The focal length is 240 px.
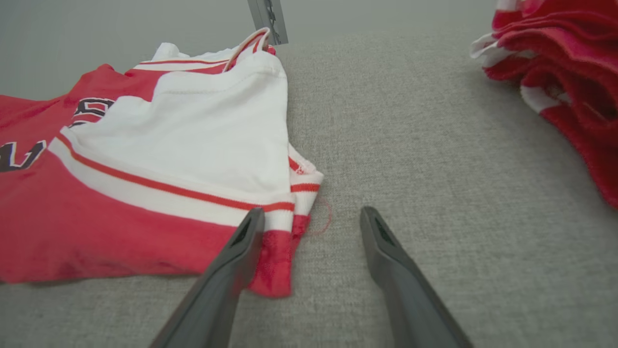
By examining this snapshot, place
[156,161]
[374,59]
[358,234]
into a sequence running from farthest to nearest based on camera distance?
[374,59] → [156,161] → [358,234]

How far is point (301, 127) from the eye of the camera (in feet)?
0.498

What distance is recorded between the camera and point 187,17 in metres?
0.513

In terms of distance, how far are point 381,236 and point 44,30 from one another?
0.864 m

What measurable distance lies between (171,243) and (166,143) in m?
0.066

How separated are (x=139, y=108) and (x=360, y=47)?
0.199 meters

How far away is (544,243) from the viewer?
0.088 meters

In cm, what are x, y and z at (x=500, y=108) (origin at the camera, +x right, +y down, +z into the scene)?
(11.5, -4.9, 13.8)

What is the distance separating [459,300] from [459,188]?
0.050 m

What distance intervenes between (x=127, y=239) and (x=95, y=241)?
0.017m

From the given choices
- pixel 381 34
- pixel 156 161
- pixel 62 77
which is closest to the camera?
pixel 156 161

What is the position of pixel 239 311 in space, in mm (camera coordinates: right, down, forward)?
(-26, 46, 89)

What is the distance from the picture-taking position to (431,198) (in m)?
0.106

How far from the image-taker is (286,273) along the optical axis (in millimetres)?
92

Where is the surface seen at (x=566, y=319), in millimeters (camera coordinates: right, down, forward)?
(84, 42, 72)

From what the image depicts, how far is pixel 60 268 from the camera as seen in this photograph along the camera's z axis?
0.108 metres

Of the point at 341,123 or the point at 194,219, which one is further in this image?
the point at 341,123

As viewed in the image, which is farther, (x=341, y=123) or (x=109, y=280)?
(x=341, y=123)

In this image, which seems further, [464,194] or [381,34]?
[381,34]

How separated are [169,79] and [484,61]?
21.0cm

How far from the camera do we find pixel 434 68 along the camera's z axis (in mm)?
178

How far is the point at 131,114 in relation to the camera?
162 millimetres

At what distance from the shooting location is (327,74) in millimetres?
195
